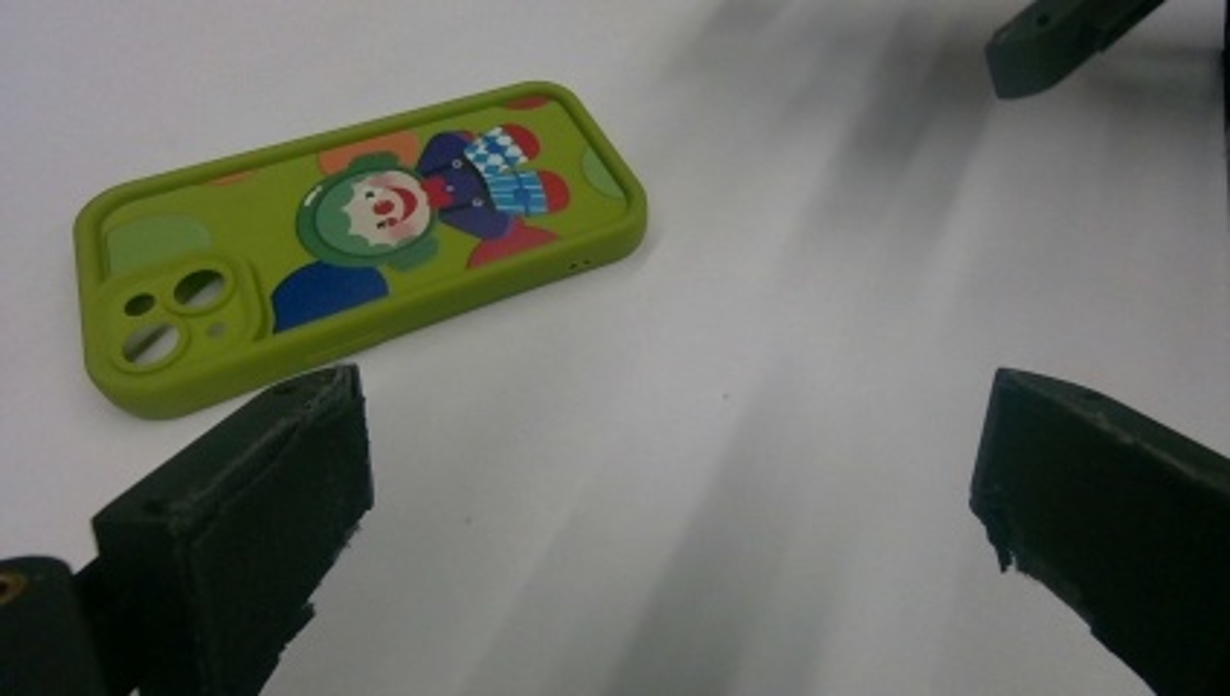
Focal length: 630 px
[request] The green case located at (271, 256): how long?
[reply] 14.8 cm
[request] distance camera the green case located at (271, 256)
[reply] 16.9 cm
